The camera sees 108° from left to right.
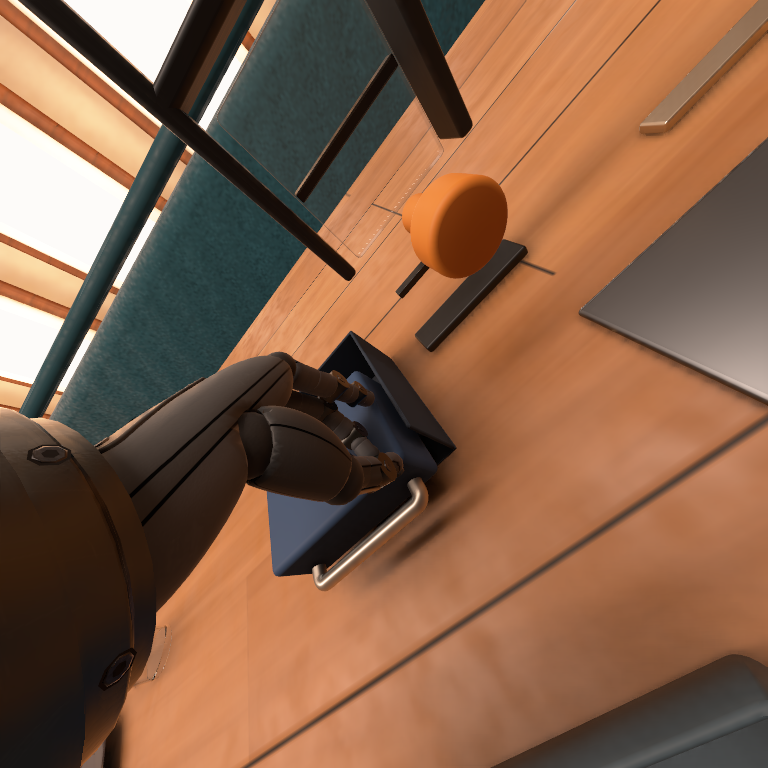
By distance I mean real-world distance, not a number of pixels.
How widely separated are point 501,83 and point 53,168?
204.6 cm

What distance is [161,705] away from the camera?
1.102ft

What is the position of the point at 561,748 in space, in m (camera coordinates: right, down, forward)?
(0.071, 0.146, 0.110)

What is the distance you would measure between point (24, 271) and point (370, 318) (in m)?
2.469

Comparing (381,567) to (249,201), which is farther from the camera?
(249,201)

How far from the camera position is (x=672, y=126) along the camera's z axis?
199 millimetres

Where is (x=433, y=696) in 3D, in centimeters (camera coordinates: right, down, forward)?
(2.9, 18.4, 16.1)

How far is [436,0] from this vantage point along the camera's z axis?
3.457ft

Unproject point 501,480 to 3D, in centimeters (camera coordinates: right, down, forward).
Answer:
(7.8, 6.4, 18.2)

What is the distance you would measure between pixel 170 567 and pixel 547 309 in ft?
0.799

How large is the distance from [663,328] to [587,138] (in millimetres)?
211

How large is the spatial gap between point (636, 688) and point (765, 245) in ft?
0.714

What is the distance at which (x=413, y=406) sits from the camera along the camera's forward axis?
0.693 feet

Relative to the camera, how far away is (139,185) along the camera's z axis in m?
1.088

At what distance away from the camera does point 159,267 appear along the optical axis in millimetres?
1226

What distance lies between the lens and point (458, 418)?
0.725 feet

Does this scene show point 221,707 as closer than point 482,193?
No

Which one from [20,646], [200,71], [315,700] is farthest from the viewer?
[315,700]

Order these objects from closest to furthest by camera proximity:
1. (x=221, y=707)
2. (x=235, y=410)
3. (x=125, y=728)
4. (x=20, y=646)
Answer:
1. (x=20, y=646)
2. (x=235, y=410)
3. (x=221, y=707)
4. (x=125, y=728)

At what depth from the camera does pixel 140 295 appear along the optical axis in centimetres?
126.3

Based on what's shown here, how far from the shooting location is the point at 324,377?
13.7 cm

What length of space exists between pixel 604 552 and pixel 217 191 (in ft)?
5.146

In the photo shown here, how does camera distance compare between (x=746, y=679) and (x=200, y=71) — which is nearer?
(x=746, y=679)
